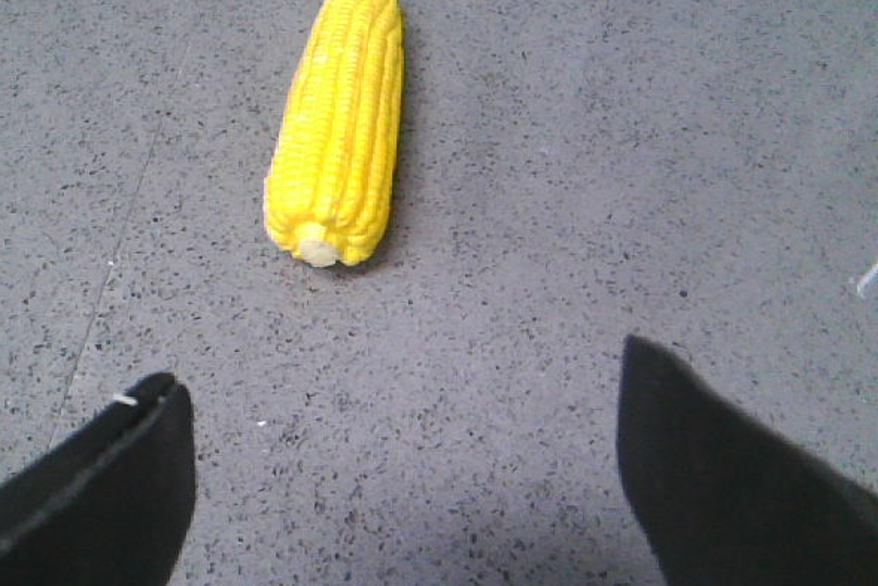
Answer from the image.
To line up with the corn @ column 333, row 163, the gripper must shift left.
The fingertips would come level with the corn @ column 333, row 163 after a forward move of 17.3 centimetres.
